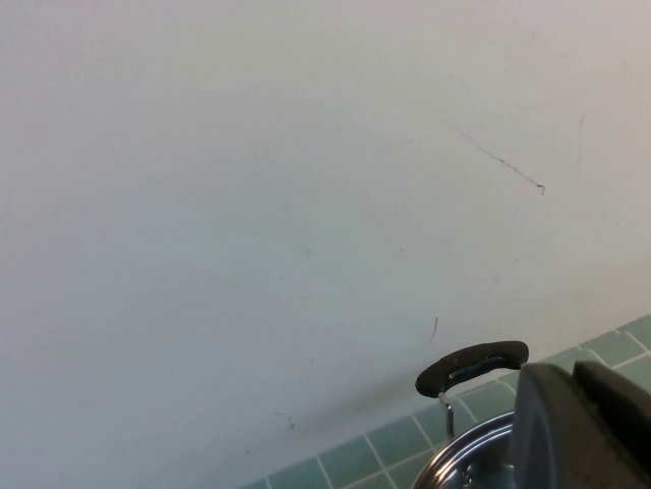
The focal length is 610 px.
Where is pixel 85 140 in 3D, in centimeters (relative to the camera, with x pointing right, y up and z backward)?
(-14.9, 7.1, -39.0)

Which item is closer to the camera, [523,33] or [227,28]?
[227,28]

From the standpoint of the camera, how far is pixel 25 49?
0.356 metres

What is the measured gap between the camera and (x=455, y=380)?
431 millimetres

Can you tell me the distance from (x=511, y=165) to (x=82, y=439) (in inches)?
16.29

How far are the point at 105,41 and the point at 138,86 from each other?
1.24 inches

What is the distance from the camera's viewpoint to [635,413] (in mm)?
91

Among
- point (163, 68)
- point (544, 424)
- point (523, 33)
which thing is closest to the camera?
point (544, 424)

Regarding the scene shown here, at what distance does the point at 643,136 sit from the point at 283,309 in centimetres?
36.4

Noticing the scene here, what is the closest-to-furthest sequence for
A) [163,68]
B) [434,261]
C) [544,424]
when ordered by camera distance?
[544,424], [163,68], [434,261]

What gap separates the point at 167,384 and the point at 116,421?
4.8 cm

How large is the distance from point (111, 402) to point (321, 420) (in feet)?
0.629

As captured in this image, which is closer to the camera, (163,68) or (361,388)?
(163,68)

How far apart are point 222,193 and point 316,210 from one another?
0.250 ft

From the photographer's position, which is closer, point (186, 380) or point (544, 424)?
point (544, 424)

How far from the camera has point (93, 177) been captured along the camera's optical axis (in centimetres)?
40.2

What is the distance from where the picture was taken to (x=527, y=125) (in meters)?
0.511

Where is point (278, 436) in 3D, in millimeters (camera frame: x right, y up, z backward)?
(-40, -168, -562)

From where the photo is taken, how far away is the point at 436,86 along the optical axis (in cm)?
46.2

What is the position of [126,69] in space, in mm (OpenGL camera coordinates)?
(-120, 112, -380)

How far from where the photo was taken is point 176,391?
0.500 metres

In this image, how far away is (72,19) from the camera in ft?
1.174

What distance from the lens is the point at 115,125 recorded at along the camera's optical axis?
1.287ft
